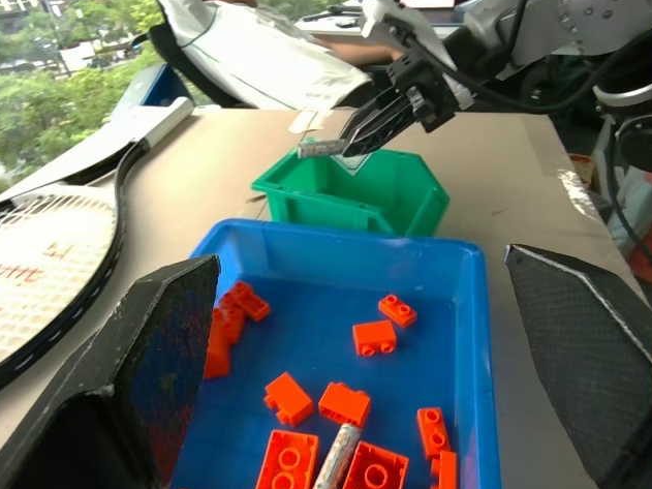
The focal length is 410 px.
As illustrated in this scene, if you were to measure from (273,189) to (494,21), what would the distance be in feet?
0.725

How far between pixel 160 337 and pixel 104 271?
0.375 metres

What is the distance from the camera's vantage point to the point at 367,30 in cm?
27.4

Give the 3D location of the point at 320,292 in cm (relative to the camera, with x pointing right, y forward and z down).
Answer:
(-0.4, 36.3, 4.2)

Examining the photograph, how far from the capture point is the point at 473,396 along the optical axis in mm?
216

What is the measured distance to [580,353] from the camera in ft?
0.231

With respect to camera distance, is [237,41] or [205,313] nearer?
[205,313]

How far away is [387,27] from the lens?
0.274m

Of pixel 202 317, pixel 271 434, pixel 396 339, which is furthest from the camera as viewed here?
pixel 396 339

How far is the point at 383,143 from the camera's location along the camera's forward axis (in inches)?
13.39

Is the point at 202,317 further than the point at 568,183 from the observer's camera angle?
No

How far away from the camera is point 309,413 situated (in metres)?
0.270

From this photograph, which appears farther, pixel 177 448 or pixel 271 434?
pixel 271 434

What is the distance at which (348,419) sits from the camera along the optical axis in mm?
259

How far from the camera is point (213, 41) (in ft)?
3.243

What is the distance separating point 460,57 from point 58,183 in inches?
20.66

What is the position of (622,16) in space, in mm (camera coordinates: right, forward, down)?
(192, 262, -148)

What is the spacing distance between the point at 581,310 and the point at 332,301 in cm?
28.8

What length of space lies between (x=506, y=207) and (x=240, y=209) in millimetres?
301

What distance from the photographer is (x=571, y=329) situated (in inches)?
2.87

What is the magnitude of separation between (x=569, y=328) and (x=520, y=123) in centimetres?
62.7

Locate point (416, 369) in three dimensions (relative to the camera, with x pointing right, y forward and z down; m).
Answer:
(0.065, 0.293, 0.090)

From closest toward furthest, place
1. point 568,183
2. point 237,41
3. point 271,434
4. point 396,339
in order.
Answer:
point 271,434 → point 396,339 → point 568,183 → point 237,41
